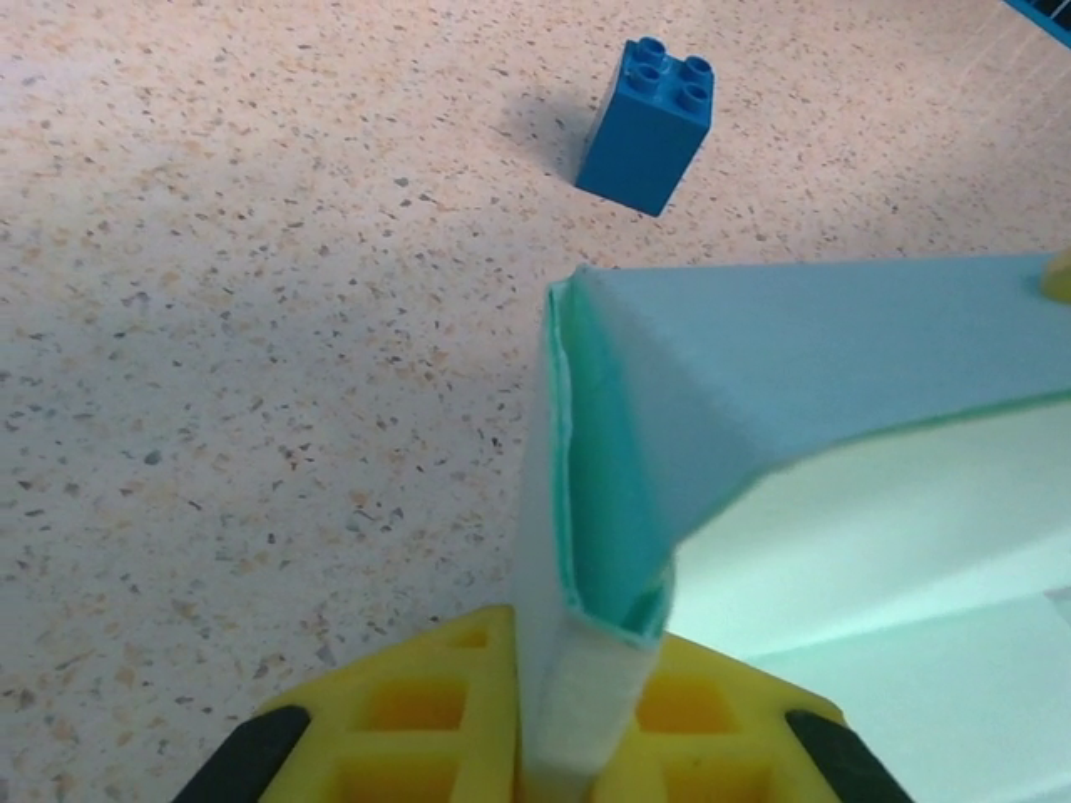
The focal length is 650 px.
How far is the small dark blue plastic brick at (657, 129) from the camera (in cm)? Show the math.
Real size ≈ 3.3 cm
Edge pixels: (600, 107), (698, 146)
Size in pixels = √((698 - 600)² + (146 - 107)²) = 105 px
Depth = focal length × real size / size in pixels = 650 × 3.3 / 105 = 20.4 cm
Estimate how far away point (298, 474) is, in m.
0.147
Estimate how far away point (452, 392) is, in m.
0.170
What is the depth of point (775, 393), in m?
0.065
